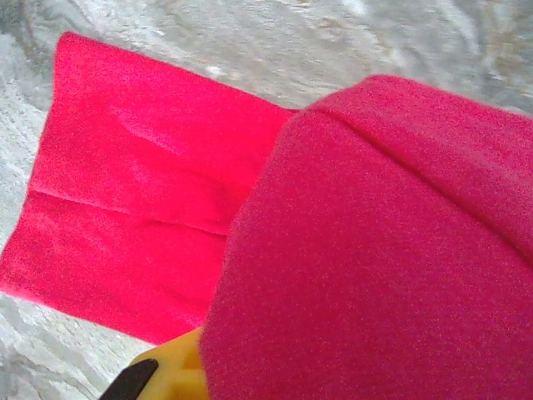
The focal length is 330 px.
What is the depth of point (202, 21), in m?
0.25
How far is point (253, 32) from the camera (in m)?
0.24
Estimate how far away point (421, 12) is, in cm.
23.4
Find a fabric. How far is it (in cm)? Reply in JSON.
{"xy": [154, 150], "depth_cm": 24.6}
